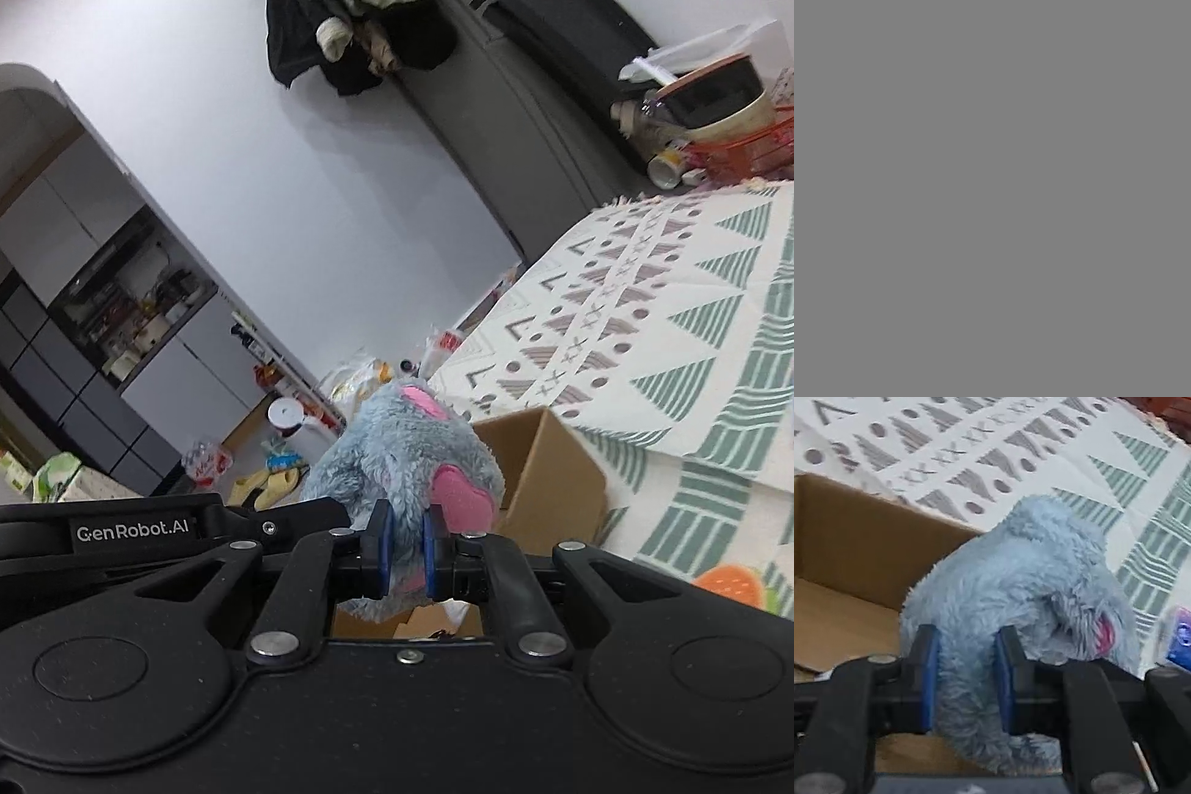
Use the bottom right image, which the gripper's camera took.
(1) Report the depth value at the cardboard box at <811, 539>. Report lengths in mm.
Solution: 317 millimetres, roughly.
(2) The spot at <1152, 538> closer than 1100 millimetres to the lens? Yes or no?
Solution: Yes.
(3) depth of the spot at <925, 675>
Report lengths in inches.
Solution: 4.4 inches from the camera.
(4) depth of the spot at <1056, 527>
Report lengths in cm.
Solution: That's 16.7 centimetres.
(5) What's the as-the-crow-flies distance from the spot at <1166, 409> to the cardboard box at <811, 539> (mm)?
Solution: Best guess: 541 millimetres.
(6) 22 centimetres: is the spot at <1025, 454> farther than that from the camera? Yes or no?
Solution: Yes.
